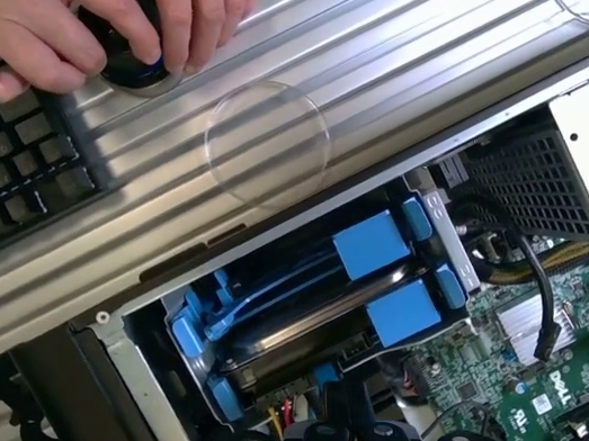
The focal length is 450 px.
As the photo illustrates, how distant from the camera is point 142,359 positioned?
0.562ft

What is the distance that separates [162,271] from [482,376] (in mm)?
263

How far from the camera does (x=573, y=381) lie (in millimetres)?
326

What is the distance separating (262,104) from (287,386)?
22.6cm

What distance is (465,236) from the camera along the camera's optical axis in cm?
32.6

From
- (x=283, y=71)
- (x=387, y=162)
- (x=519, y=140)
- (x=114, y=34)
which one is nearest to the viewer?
(x=387, y=162)

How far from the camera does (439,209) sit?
0.182 metres

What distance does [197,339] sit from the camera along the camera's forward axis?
0.181 metres

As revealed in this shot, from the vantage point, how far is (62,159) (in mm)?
310

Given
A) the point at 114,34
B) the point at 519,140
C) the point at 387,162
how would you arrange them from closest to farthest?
the point at 387,162 → the point at 519,140 → the point at 114,34

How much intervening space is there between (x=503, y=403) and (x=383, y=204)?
0.773 feet

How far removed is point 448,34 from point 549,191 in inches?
7.63

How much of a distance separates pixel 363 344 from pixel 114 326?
0.332 feet

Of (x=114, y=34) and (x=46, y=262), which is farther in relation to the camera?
(x=46, y=262)

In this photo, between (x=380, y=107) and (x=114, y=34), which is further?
(x=380, y=107)

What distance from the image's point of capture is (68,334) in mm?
168

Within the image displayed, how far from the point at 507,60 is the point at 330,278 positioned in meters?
0.252

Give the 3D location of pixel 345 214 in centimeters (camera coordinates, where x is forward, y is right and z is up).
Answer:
(19.8, 2.3, 0.3)

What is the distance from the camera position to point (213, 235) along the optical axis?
1.134ft

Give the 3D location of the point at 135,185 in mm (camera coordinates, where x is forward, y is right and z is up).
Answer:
(344, -121, 27)

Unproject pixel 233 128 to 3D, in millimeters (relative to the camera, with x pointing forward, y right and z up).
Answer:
(342, -46, 70)

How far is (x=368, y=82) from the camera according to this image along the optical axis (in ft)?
1.120

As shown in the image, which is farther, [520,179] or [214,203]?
[214,203]
